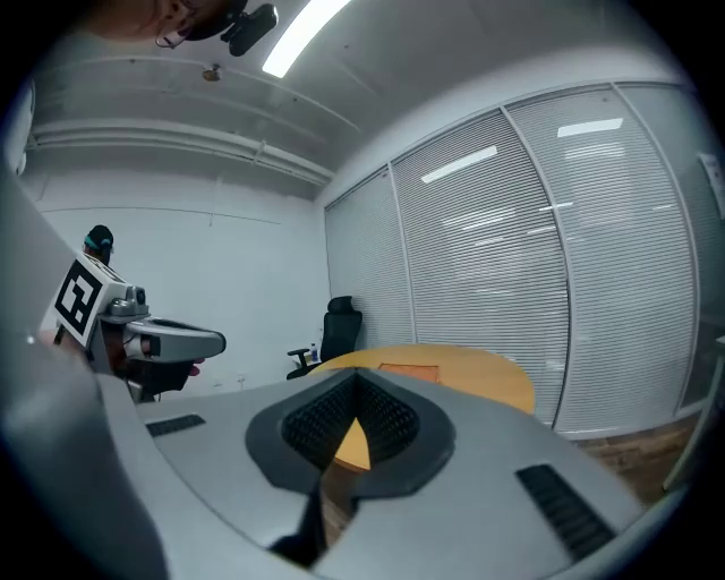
- what depth is the table seen at (477, 372) at
(A) 0.62 m (B) 0.40 m
- (A)
- I'd like the distance from the camera to the spot at pixel (399, 142).
(A) 0.74 m (B) 1.40 m
- (B)
- What distance is the spot at pixel (323, 131) from the camera at?
(A) 4.07 m (B) 2.04 m
- (B)
- Distance from camera to the spot at pixel (401, 265): does it exceed 3.4 m?
(A) No (B) Yes
- (A)
- At what distance from the camera does the spot at pixel (373, 250) appear?
(A) 0.94 m (B) 1.68 m
- (B)
- If you measured from the camera, would the spot at pixel (495, 256) or the spot at pixel (265, 346) be closer?
(A) the spot at pixel (495, 256) (B) the spot at pixel (265, 346)
- (A)
- the camera and the spot at pixel (463, 295) more than 0.5 m apart?
(A) Yes (B) No
- (A)
